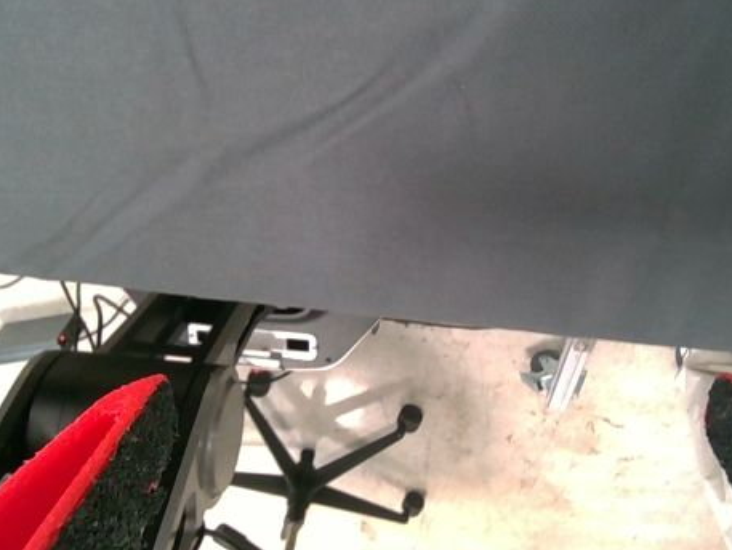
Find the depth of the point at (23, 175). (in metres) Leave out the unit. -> 0.204
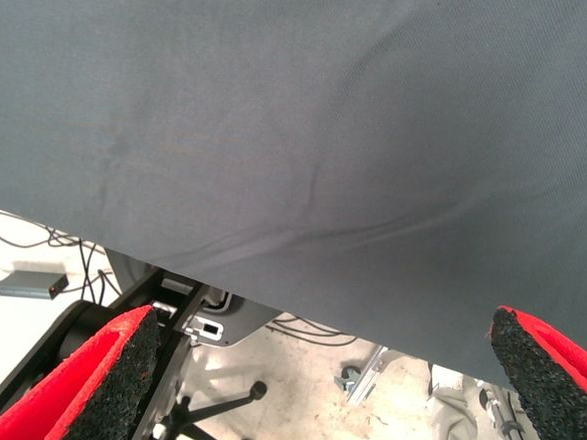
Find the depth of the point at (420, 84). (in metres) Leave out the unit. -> 0.187
